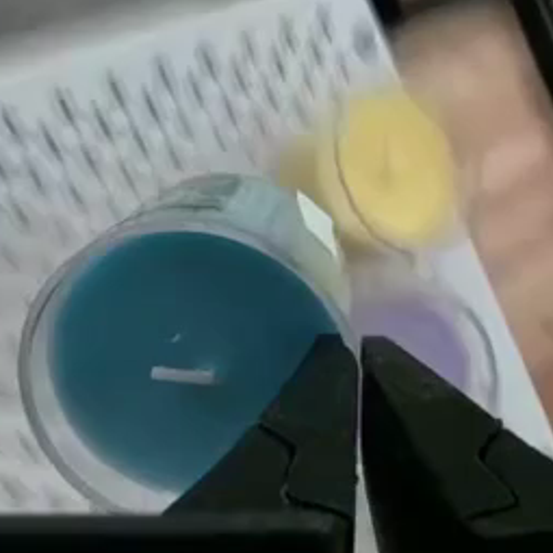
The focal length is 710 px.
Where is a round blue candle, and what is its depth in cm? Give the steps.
Pixel: (189, 319)
Opposite edges: (83, 439), (254, 249)
Apparent size = sqrt((254 - 83)^2 + (439 - 249)^2) = 256 px
Real size ≈ 3.9 cm
Distance from the camera = focal length * real size / apparent size = 710 * 3.9 / 256 = 10.8 cm
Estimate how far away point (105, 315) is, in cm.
10.5
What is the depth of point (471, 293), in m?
0.250
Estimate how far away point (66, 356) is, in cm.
10.5
